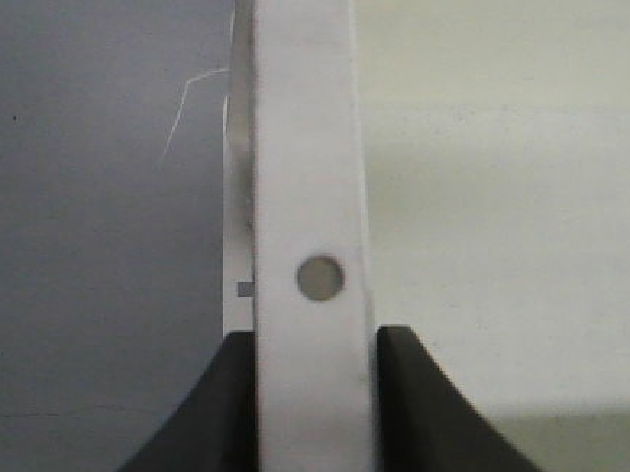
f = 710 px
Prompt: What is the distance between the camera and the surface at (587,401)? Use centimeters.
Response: 32.6 cm

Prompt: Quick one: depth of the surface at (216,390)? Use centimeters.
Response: 9.5 cm

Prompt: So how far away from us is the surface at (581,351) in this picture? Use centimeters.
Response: 32.8 cm

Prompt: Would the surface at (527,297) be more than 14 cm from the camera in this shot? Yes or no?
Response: Yes

